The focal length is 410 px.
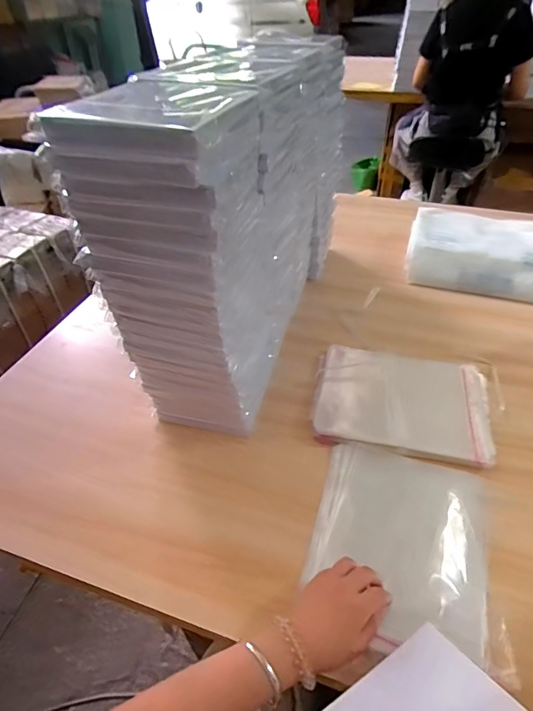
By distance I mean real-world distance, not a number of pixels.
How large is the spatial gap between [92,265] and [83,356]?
0.39 metres

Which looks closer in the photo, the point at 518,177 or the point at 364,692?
the point at 364,692

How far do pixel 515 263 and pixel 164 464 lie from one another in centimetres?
78.6

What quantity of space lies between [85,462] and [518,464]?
0.73 meters

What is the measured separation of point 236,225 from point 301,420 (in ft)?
1.12

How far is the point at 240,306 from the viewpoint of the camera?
1.641ft

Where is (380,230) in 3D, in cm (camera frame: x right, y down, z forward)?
(28.0, -30.8, 101.8)

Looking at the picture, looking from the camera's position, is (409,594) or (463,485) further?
(463,485)

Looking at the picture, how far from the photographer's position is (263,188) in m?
0.50

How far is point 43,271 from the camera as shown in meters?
1.44

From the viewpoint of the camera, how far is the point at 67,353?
795 mm

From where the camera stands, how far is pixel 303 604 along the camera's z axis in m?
0.42

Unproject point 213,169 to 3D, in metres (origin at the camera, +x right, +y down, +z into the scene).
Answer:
(-0.045, -0.159, 0.353)

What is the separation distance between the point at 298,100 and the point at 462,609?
2.133 ft

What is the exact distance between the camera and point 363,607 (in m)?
0.41

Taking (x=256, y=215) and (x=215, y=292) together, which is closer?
(x=215, y=292)

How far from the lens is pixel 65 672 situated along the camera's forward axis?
1122 mm

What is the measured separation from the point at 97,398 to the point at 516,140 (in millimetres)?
2376

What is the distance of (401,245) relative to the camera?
1.03m

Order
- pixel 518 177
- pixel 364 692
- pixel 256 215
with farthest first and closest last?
1. pixel 518 177
2. pixel 256 215
3. pixel 364 692

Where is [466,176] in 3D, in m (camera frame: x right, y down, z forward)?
(1.090, -0.977, 2.252)

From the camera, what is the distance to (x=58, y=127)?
13.82 inches

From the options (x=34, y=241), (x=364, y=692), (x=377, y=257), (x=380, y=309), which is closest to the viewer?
(x=364, y=692)
